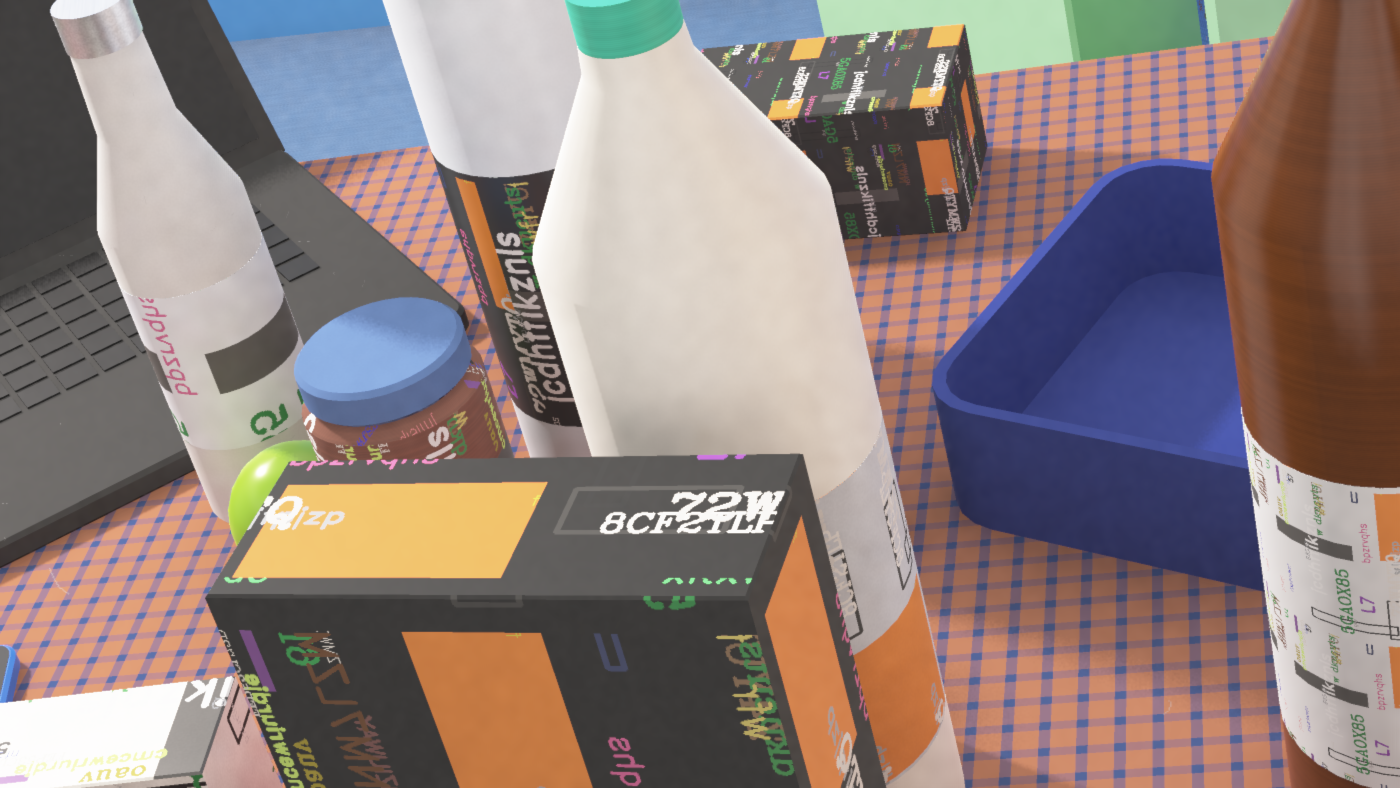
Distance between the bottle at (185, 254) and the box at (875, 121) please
30.4 centimetres

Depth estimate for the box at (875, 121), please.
113.2 centimetres

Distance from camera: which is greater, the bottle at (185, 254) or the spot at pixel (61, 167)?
the spot at pixel (61, 167)

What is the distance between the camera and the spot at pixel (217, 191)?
102.2 centimetres

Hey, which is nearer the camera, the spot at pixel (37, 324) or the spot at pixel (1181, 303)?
the spot at pixel (1181, 303)

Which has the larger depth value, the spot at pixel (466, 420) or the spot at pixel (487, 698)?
the spot at pixel (466, 420)

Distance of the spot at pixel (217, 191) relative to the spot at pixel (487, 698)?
38.3 centimetres

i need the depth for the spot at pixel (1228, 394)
101.2 centimetres

